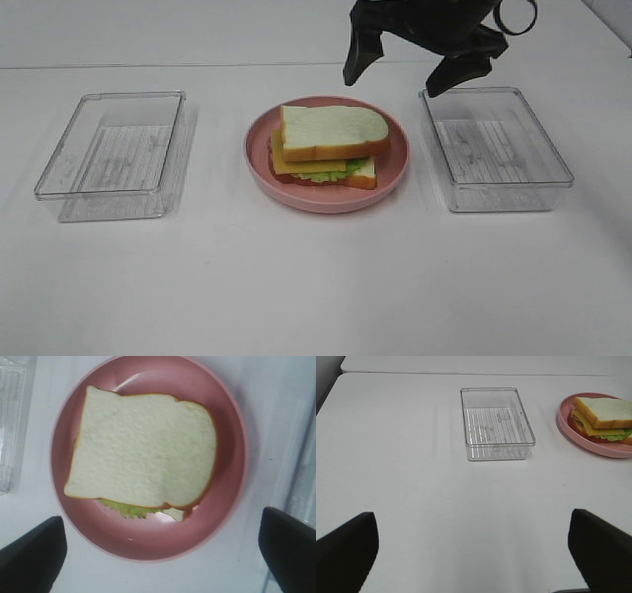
**Question:** The sandwich at (143, 450): offset from the fingertips, in the hand frame, in centimeters? Format: JSON Count right and up and forward as positive.
**Answer:** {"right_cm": -1.1, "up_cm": 0.6, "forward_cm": 11.1}

**Question:** From the jaws, how far left or right is the plate at (227, 505), in centimeters? Format: JSON Use signs: + is right.
**Answer:** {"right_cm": 6.5}

**Question:** how far do the fingers have to go forward to get to the plate at (227, 505)
Give it in centimeters. Format: JSON
**Answer:** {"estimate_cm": 9.2}

